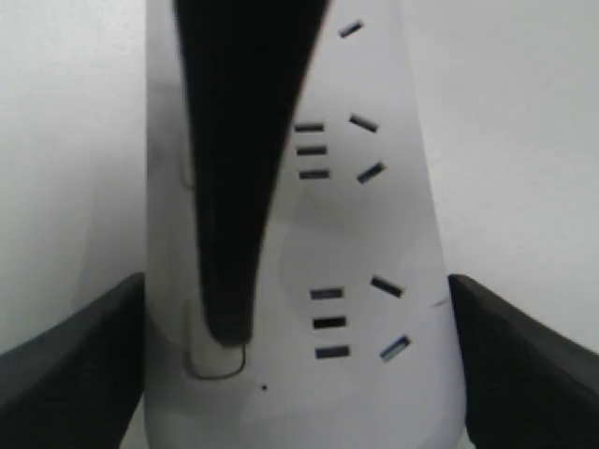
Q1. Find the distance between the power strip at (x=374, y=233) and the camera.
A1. About 109 mm.

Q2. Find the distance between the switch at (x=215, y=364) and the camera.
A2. About 97 mm.

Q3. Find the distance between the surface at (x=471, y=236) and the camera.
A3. About 147 mm.

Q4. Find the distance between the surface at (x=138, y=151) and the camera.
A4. About 145 mm.

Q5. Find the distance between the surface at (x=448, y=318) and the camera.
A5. About 107 mm.

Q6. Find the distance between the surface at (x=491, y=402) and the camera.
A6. About 96 mm.

